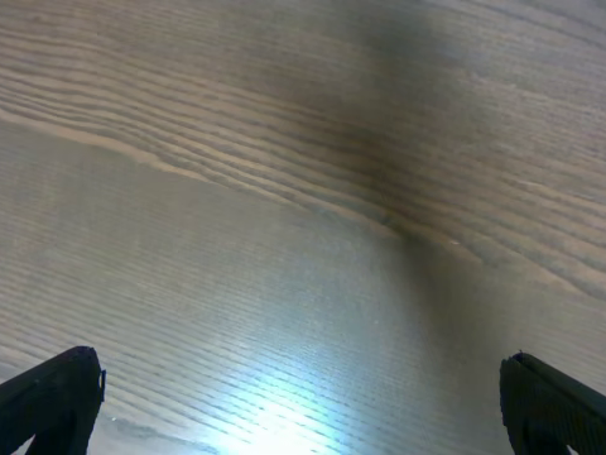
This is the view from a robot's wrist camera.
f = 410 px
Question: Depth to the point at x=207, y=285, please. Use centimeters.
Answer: 31.4 cm

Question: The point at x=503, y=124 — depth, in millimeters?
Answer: 319 mm

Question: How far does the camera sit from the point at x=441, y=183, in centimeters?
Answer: 31.5 cm

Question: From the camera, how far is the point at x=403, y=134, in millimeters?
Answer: 322 mm

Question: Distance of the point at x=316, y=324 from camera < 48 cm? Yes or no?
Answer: yes

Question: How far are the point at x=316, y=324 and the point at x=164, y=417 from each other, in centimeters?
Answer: 13.3 cm

